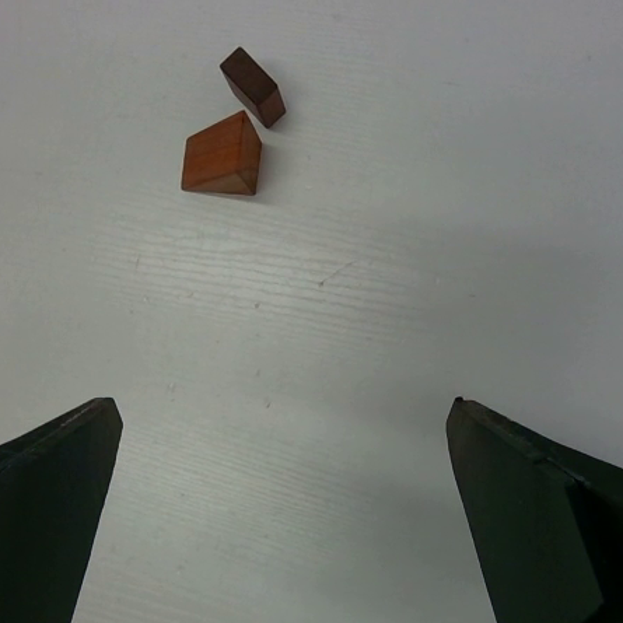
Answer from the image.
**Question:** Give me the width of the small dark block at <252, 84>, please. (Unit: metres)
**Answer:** Approx. 0.019m.

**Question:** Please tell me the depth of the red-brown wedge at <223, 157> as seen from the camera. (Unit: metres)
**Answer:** Approx. 0.263m.

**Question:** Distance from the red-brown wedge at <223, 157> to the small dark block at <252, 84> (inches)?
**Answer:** Approx. 1.5in.

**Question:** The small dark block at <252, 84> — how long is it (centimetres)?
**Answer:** Approx. 3.9cm.

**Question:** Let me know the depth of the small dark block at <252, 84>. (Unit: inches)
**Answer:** Approx. 10.4in.

